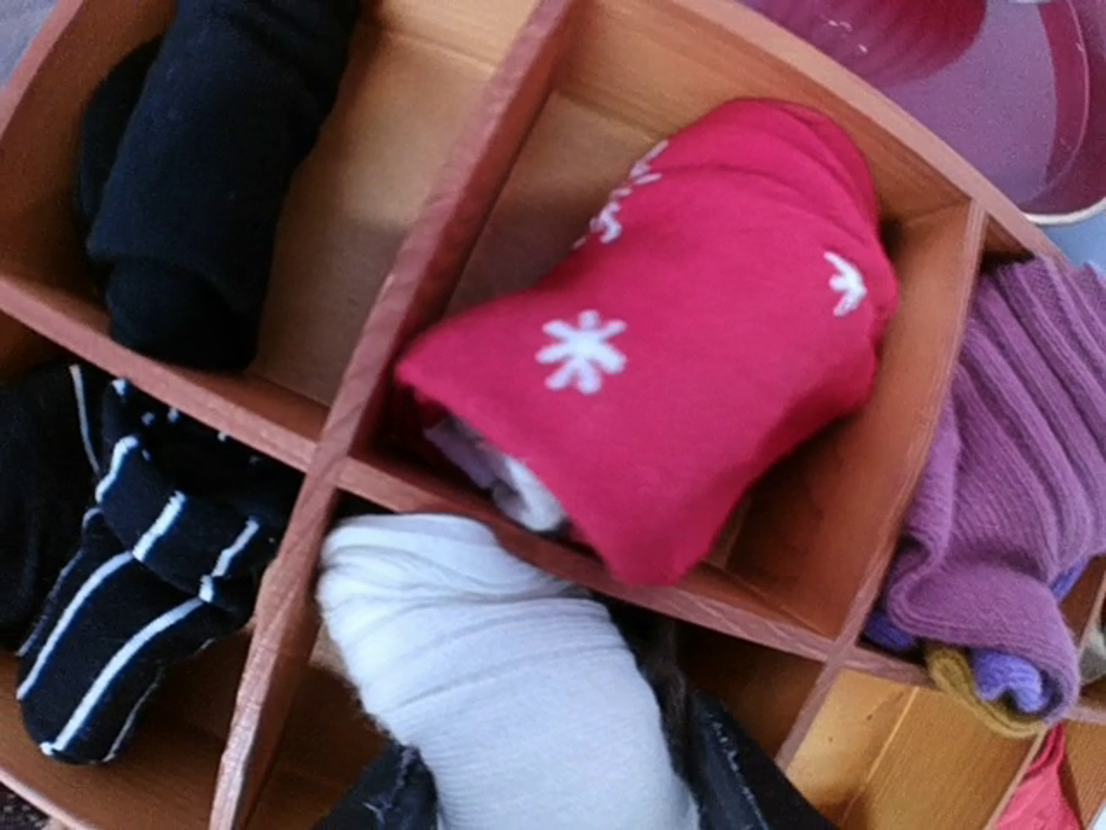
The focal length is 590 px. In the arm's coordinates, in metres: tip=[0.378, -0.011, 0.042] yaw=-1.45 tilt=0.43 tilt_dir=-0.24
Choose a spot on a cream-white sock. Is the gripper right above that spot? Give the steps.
Cream-white sock: at (481, 657)
Going straight down, the gripper lands at: (570, 726)
Error right in the image ≈ -0.014 m
Error up in the image ≈ 0.024 m
Image right, in the arm's axes = (cos(yaw), sin(yaw)) = (cos(-1.45), sin(-1.45)) = (0.121, -0.993)
Image up, in the arm's axes = (-sin(yaw), cos(yaw)) = (0.993, 0.121)
Move = error right × image right + error up × image up = -0.014 × (0.121, -0.993) + 0.024 × (0.993, 0.121) = (0.022, 0.017) m
Target = tip + move = (0.378, -0.011) + (0.022, 0.017) = (0.400, 0.006) m
Distance to move = √(0.022² + 0.017²) = 0.028 m
Lined up (within 0.02 m)? 0.028 ≥ 0.02, so no
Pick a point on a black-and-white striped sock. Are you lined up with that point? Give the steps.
Black-and-white striped sock: at (185, 519)
Going straight down, the gripper lands at: (570, 726)
Error right in the image ≈ -0.053 m
Error up in the image ≈ 0.042 m
Image right, in the arm's axes = (cos(yaw), sin(yaw)) = (cos(-1.45), sin(-1.45)) = (0.121, -0.993)
Image up, in the arm's axes = (-sin(yaw), cos(yaw)) = (0.993, 0.121)
Move = error right × image right + error up × image up = -0.053 × (0.121, -0.993) + 0.042 × (0.993, 0.121) = (0.035, 0.058) m
Target = tip + move = (0.378, -0.011) + (0.035, 0.058) = (0.413, 0.047) m
Distance to move = √(0.035² + 0.058²) = 0.068 m
Lined up (within 0.02 m)? 0.068 ≥ 0.02, so no
